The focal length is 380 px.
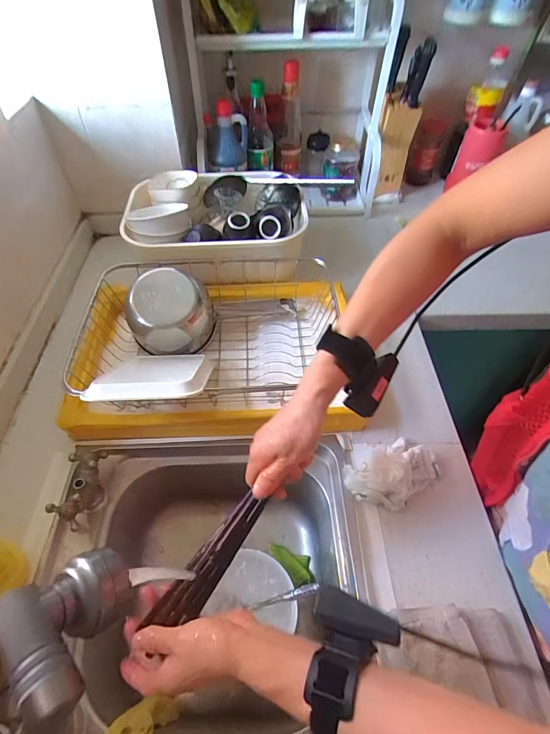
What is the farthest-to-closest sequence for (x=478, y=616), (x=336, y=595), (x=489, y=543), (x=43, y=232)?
(x=43, y=232) > (x=489, y=543) > (x=478, y=616) > (x=336, y=595)

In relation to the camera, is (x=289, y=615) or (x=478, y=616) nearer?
(x=478, y=616)

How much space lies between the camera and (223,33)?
795 millimetres

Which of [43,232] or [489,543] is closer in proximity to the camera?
[489,543]

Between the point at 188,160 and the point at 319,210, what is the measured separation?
1.142ft

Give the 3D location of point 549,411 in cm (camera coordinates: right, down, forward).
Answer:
(25.5, 4.2, 35.7)

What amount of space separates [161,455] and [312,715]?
14.57 inches

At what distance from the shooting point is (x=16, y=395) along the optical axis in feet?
1.938

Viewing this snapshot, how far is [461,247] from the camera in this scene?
36.2cm

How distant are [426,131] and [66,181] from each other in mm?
866

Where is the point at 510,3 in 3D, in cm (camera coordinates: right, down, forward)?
(47.2, -73.0, 80.8)

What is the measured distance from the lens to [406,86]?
2.809ft

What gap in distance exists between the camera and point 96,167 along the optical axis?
0.829 m

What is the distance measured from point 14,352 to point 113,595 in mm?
518

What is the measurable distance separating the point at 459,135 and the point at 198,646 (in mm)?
1192

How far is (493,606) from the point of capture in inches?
16.40

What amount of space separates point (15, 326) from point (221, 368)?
1.140 ft

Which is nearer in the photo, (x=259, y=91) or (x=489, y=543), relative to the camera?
(x=489, y=543)

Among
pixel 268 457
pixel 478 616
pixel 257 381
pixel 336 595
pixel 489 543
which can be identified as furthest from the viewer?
pixel 257 381

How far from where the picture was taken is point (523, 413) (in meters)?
0.380

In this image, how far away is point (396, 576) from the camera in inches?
17.09

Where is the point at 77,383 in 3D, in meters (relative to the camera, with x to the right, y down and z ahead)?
(-0.277, 0.024, 0.521)

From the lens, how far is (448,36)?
86.4cm
